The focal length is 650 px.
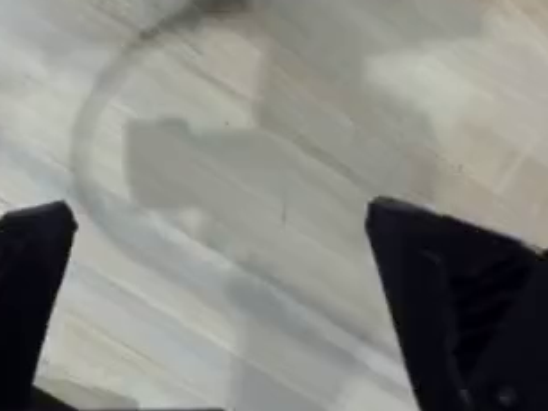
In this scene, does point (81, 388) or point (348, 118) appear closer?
point (348, 118)

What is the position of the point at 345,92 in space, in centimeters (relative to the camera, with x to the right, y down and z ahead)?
(4.4, -7.1, 41.1)

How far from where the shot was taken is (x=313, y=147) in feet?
1.378

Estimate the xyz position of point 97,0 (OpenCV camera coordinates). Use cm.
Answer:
(-10.6, -12.3, 37.8)

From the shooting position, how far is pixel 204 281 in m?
0.441

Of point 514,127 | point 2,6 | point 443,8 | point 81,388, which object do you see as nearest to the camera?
point 2,6

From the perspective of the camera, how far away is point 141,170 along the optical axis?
0.413 meters

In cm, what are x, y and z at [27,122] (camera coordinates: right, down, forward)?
(-15.5, -5.2, 39.6)

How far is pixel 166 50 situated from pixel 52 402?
259mm

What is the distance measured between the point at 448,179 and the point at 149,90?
0.202 m

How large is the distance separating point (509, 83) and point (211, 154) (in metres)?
0.192

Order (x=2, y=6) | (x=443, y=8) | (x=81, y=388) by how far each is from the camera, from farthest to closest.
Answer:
1. (x=81, y=388)
2. (x=443, y=8)
3. (x=2, y=6)

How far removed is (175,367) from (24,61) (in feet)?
0.755

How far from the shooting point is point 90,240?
1.390 feet

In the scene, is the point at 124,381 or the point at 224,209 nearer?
the point at 224,209

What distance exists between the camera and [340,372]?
473mm

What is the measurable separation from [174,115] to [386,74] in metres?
0.135

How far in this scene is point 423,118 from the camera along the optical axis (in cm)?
42.2

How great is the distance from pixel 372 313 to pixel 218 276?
4.30 inches

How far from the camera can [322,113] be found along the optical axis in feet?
1.358

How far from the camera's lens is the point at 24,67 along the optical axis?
385 mm

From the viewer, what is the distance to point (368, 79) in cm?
41.0

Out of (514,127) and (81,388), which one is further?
(81,388)
